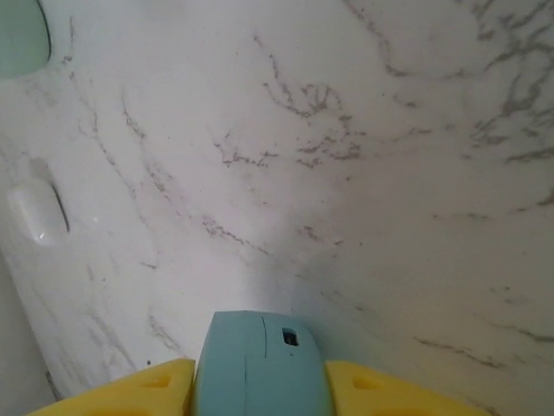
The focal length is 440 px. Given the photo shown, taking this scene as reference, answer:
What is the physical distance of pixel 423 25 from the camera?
6.7cm

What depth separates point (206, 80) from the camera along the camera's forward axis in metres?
0.11

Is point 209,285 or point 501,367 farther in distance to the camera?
point 209,285

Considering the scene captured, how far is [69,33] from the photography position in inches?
6.70

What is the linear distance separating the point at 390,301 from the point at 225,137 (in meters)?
0.06

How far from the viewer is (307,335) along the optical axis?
9.7 cm

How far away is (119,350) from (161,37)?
21.9cm

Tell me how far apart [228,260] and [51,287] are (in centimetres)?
33.0

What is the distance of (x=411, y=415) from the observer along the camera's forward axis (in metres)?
0.07

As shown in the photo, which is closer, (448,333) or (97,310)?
(448,333)

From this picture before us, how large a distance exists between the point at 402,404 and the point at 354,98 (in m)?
0.05

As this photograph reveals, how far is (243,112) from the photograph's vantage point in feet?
0.34

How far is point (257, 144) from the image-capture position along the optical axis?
0.345 ft

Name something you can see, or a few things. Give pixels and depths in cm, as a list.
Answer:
- blue-teal charging case [262,400]: 7.4 cm
- green case [2,26]: 17.1 cm
- white pebble-like case [37,213]: 25.9 cm

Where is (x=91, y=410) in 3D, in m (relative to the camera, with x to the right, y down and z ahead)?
(-0.029, 0.032, 0.068)

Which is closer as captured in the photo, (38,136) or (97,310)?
(38,136)

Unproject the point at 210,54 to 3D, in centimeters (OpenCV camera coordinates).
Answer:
(-1.6, -3.7, 10.7)

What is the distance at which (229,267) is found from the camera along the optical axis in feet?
0.44
